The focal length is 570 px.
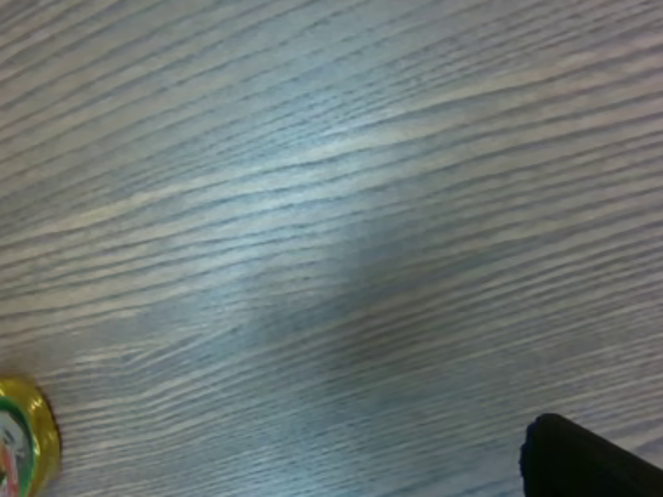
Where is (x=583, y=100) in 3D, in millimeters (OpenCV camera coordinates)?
(108, -65, 260)

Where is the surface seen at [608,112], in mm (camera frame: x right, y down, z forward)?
(118, -59, 260)

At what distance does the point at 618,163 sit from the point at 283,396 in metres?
0.180

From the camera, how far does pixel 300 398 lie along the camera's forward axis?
265mm

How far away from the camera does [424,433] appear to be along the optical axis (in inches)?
10.45

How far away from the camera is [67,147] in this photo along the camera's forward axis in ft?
0.852

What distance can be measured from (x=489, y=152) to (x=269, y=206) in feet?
0.330

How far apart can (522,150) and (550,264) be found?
5.1 centimetres

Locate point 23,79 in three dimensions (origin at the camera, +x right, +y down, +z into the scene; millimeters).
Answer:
(-151, -83, 258)

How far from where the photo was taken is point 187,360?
26.4 cm

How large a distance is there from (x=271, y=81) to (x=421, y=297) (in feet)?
0.394

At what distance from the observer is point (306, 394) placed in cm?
26.5

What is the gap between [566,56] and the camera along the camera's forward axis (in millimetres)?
259

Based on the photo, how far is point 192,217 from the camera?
26.1cm

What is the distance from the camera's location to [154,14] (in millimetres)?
257

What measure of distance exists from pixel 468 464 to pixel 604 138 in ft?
0.510

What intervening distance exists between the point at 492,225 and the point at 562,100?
6.2cm

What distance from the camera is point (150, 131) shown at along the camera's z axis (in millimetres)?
260
